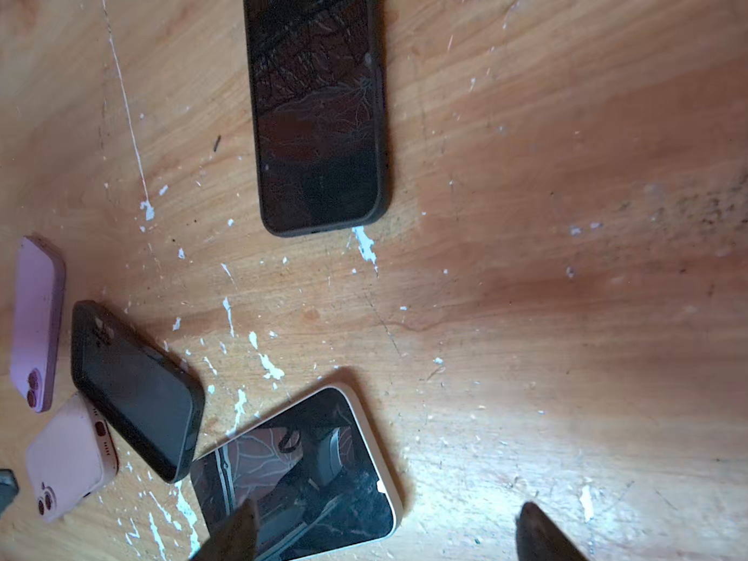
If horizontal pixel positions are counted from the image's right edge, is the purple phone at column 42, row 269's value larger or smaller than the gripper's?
larger

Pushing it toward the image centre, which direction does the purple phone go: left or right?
right

